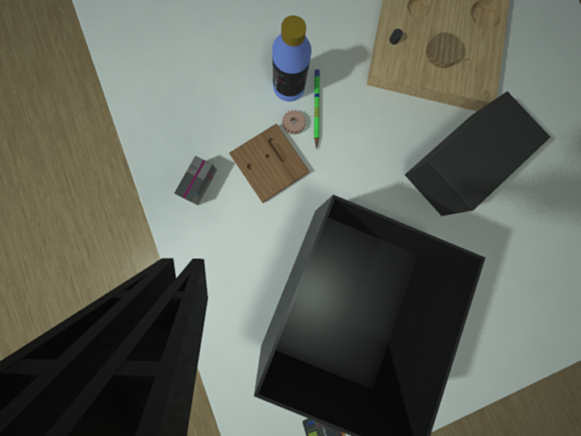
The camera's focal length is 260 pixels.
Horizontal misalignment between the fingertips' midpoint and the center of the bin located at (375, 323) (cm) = 15.0
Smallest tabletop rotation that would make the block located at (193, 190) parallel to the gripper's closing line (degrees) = 65
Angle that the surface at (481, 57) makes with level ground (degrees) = 0
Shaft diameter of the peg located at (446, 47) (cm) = 5.2
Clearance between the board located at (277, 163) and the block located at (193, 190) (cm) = 3.0
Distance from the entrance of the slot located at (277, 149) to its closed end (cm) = 0.6
